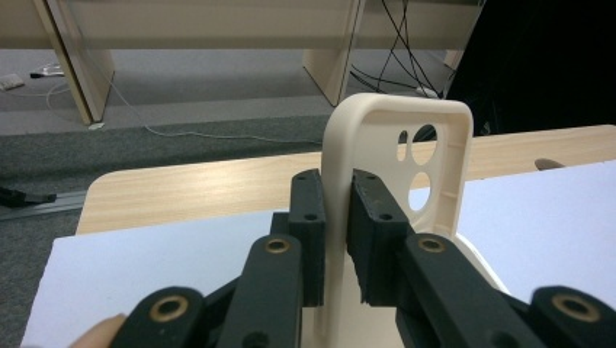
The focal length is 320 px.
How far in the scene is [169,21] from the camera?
1.280 metres

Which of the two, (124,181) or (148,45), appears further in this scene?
(148,45)

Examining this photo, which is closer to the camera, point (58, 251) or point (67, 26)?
point (58, 251)

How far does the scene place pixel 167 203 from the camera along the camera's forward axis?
0.302 meters

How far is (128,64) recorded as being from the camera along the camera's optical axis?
1.889m

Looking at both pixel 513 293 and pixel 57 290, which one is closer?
pixel 57 290

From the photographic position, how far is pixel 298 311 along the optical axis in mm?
54

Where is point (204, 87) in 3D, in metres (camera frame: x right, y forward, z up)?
(-0.593, 1.804, 0.500)

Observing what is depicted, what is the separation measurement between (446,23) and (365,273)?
183.1 cm

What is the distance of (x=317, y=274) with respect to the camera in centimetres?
8.2

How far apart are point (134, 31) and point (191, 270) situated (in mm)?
1366

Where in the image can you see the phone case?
(395, 155)

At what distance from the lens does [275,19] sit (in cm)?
139.5

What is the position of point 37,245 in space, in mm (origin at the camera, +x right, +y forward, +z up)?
(-819, 947, -215)

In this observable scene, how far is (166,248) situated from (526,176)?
1.281ft

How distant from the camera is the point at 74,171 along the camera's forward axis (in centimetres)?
119.9

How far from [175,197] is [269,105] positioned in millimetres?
1488

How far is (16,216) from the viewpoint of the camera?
1002 millimetres
